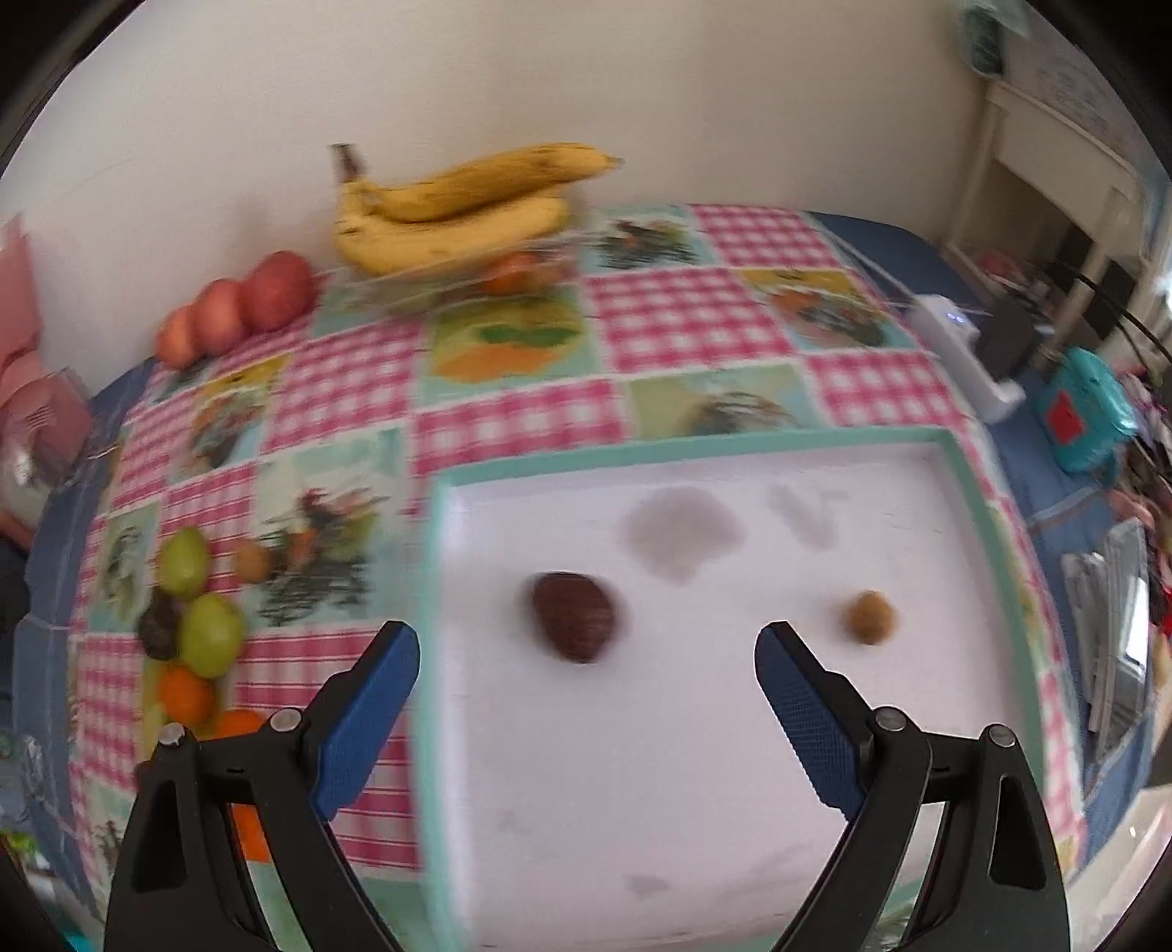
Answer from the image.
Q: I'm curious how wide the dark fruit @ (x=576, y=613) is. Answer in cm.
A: Approximately 3.8 cm.
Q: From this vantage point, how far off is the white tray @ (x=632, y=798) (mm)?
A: Approximately 156 mm.
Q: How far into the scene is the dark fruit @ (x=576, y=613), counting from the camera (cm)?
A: Approximately 17.1 cm.
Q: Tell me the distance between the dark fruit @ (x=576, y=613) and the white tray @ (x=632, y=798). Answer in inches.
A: Approximately 3.3 in.
